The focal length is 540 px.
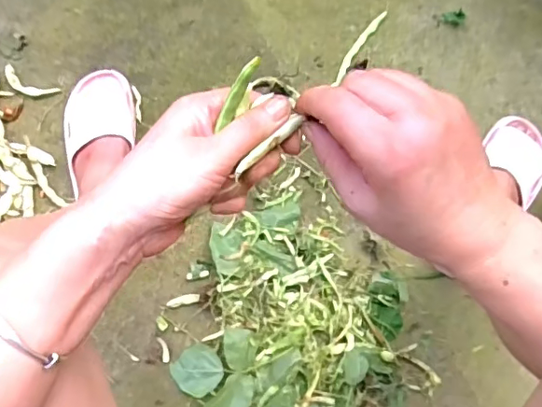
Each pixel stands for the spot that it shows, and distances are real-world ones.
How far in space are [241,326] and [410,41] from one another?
51.1cm

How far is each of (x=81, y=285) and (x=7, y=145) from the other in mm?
585

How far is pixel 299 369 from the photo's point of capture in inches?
28.29

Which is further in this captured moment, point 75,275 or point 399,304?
point 399,304

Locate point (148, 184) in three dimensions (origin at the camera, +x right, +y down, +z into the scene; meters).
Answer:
(-0.066, -0.010, 0.288)

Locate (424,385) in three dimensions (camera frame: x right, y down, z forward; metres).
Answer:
(0.215, 0.255, 0.756)

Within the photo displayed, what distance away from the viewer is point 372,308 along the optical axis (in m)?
0.764

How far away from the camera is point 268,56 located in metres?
0.844

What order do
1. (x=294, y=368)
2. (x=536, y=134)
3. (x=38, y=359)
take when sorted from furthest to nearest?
1. (x=536, y=134)
2. (x=294, y=368)
3. (x=38, y=359)

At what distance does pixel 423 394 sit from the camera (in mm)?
759

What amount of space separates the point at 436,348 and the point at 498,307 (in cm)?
50.3

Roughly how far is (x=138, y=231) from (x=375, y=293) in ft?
1.758

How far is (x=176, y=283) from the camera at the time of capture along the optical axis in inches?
30.70

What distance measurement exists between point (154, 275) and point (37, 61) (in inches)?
15.35

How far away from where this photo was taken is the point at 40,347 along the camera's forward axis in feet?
0.901

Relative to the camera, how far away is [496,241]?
11.33 inches

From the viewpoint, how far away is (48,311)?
0.274 meters

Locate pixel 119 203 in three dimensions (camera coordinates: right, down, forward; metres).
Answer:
(-0.081, 0.000, 0.285)

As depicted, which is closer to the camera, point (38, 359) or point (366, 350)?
point (38, 359)

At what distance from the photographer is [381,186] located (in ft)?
0.922

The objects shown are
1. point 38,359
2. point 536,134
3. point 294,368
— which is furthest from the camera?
point 536,134

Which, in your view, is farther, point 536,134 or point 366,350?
point 536,134

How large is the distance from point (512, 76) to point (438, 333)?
0.420m
